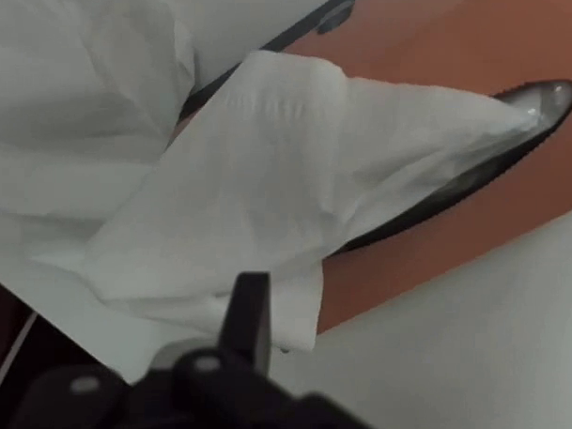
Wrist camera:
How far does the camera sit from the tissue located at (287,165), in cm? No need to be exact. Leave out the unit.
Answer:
27
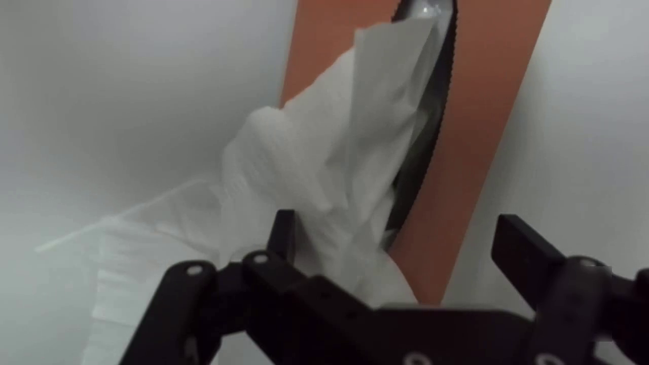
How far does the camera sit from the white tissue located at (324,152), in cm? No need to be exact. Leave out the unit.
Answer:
15
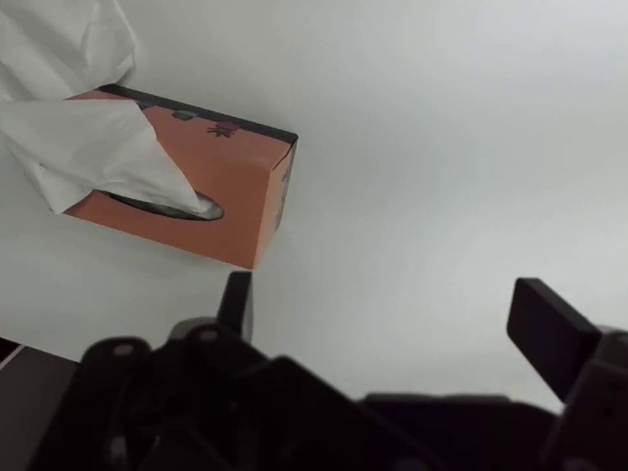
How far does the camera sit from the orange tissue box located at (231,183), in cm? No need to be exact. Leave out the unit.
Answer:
46
